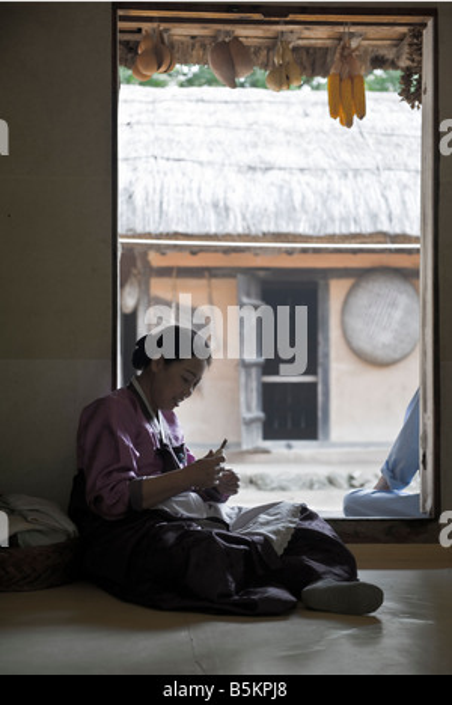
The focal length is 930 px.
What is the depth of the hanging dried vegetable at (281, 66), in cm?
489.8
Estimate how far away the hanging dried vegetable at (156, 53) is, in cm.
468.0
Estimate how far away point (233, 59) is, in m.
4.777
